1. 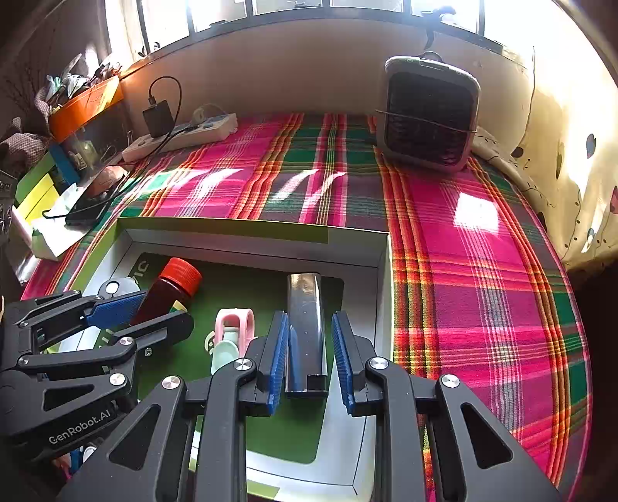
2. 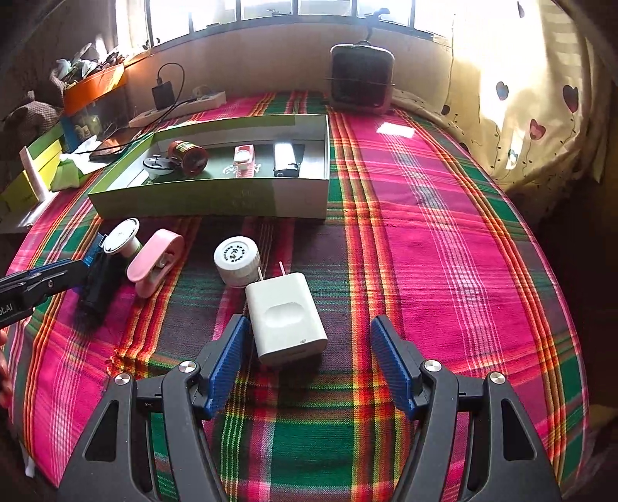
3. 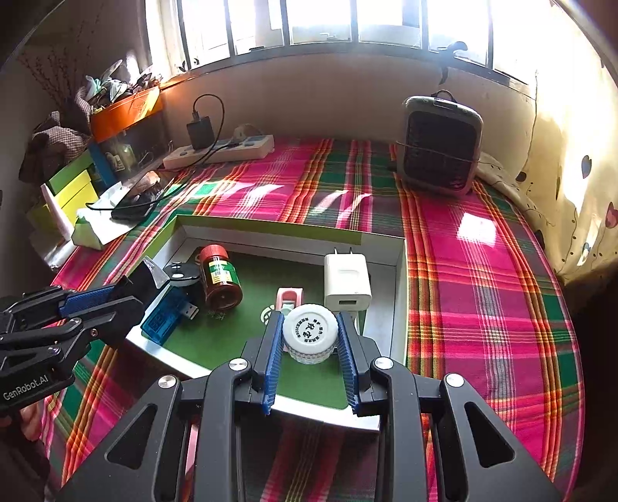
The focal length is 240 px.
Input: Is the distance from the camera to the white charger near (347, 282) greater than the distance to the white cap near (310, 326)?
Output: Yes
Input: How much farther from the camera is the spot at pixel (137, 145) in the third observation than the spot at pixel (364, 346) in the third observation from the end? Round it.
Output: 37 centimetres
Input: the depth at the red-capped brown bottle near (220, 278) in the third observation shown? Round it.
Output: Approximately 18 centimetres
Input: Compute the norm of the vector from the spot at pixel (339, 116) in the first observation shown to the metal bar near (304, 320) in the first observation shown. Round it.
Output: Approximately 38 centimetres
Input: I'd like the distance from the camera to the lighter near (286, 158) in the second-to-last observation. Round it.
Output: Approximately 22 centimetres
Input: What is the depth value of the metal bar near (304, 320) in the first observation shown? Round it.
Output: Approximately 13 centimetres
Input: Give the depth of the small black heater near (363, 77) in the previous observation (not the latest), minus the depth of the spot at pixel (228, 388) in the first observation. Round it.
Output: 24 centimetres
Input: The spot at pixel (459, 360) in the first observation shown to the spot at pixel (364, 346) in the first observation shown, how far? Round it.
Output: Approximately 8 centimetres
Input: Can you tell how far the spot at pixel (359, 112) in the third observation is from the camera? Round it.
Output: Approximately 42 centimetres
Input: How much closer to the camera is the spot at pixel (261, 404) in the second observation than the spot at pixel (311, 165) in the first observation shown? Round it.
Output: 16 centimetres
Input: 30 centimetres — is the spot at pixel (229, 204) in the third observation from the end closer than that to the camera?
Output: Yes
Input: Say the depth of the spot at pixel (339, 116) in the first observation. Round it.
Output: Approximately 37 centimetres
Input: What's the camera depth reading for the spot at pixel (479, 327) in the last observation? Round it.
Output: Approximately 16 centimetres
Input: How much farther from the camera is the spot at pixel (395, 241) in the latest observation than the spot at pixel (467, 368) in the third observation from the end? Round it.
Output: 8 centimetres
